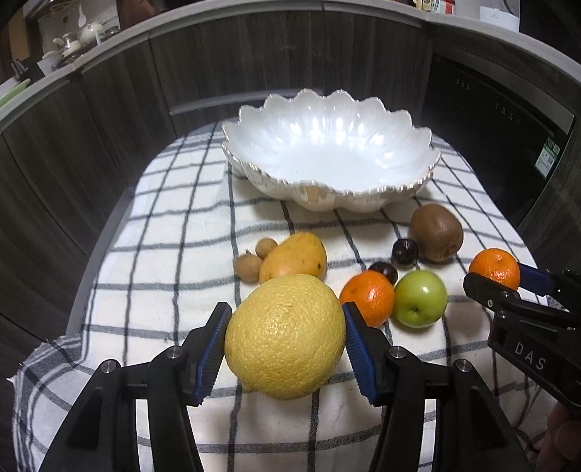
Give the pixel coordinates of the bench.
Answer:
(165,223)

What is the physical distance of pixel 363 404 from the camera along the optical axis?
0.456 ft

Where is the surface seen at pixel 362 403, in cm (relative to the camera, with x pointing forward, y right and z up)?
(14.0, 5.5, -12.4)

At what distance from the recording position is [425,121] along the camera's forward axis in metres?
0.741

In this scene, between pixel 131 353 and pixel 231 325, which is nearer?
pixel 231 325

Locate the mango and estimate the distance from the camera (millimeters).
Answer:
[294, 256], 191 millimeters

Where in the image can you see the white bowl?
(329,158)

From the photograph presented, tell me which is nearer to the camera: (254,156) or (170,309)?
(170,309)

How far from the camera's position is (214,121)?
2.651ft

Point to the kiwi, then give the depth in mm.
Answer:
(436,233), 196 mm

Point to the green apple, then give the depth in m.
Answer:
(420,299), 0.154 m

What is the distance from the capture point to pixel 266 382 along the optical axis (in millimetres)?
77

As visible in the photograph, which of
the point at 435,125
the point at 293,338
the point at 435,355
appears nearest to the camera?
the point at 293,338

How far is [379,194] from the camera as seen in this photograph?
19.4 centimetres

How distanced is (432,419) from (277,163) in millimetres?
345

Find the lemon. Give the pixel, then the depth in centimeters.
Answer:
(285,335), 8.2 centimeters

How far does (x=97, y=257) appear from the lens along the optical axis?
0.776 meters

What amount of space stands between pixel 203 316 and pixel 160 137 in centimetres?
92.1

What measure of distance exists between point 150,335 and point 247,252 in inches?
4.83

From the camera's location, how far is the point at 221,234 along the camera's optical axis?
0.252 metres

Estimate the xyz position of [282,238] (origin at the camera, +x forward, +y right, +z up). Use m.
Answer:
(0.245, -0.008, -0.002)

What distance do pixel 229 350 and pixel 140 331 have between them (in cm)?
15.6

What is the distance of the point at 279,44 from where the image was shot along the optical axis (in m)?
0.598
